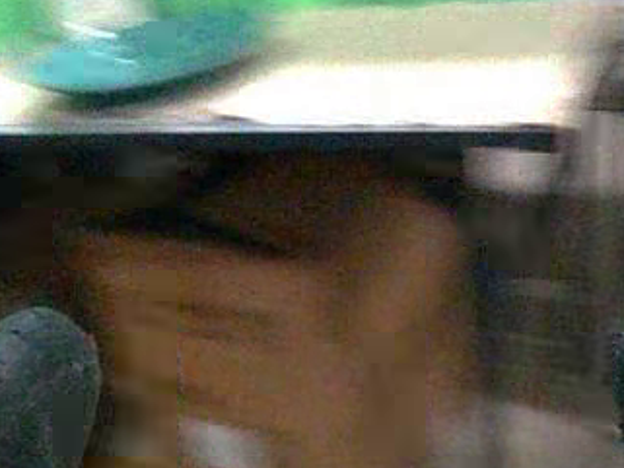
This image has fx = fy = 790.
point 179,49 depth from viewpoint: 80.1 cm
measured depth of point 302,127: 54.3 cm
distance from camera to point 446,131: 50.5 cm
camera range to point 228,303: 85.9 cm
